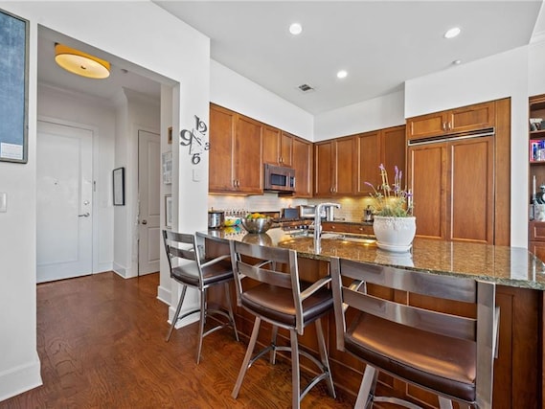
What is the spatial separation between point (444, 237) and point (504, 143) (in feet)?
4.10

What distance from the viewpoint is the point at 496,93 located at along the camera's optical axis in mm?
2895

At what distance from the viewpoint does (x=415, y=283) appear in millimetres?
822

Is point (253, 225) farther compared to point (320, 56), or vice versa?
point (320, 56)

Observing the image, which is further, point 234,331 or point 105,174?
point 105,174

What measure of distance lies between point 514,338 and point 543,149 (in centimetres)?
295

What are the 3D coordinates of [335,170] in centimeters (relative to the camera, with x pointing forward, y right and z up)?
(458, 116, 63)

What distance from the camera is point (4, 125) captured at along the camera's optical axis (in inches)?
58.7

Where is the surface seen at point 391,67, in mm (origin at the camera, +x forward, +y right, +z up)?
(3226, 1539, 1774)

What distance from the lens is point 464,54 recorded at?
9.49 feet

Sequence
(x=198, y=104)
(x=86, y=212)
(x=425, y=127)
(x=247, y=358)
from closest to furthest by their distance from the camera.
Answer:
(x=247, y=358) → (x=198, y=104) → (x=425, y=127) → (x=86, y=212)

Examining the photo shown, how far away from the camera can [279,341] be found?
1935 millimetres

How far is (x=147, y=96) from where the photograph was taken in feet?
12.9

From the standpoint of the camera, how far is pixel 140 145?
406 cm

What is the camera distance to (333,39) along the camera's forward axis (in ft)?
8.82

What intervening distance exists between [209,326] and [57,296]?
2.14 metres

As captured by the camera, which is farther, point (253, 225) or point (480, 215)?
point (480, 215)

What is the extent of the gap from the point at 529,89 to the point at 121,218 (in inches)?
226

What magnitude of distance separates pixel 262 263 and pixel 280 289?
8.8 inches

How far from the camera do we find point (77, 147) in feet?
13.0

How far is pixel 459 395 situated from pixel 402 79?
3810 mm

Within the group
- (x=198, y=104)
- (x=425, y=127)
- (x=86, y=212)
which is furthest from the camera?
(x=86, y=212)

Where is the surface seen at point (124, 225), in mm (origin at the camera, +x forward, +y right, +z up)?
(4009, -2351, -337)
